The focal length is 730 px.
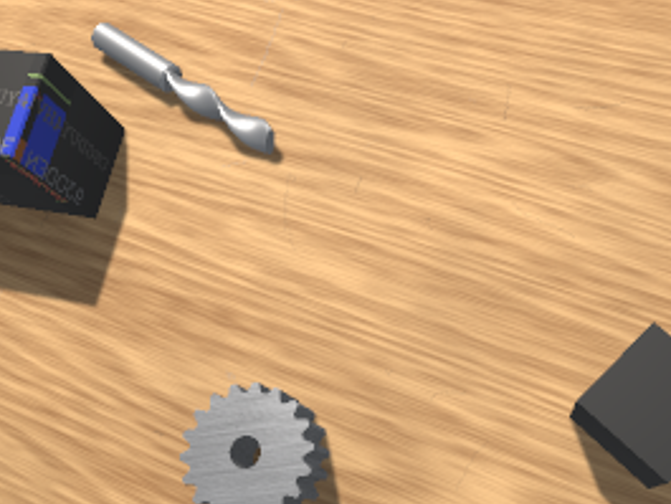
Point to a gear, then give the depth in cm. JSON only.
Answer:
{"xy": [236, 449], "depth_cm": 22.8}

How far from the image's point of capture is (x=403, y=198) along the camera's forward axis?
0.862ft

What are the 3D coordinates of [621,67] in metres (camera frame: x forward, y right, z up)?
(0.261, 0.101, 0.065)

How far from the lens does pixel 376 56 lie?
0.287 meters

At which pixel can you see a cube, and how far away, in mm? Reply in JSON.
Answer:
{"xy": [657, 406], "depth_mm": 189}

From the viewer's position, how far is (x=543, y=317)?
0.773 ft

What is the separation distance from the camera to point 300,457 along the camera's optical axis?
0.217m

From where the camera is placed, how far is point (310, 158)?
0.278m

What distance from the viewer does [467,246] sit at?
251 mm

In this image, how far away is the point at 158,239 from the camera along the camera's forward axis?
0.923 feet

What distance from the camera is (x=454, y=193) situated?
25.9 cm
